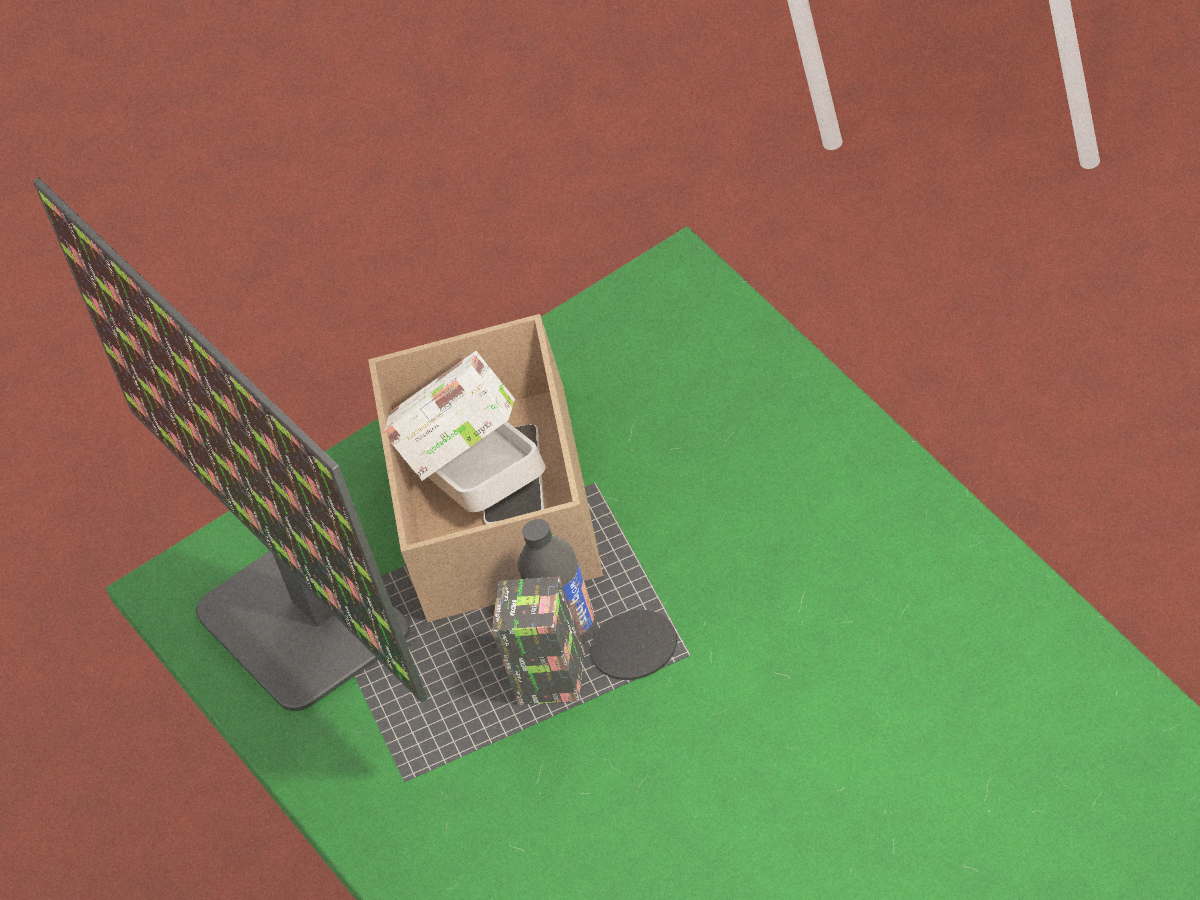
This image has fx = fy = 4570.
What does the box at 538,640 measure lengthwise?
close to 0.14 metres
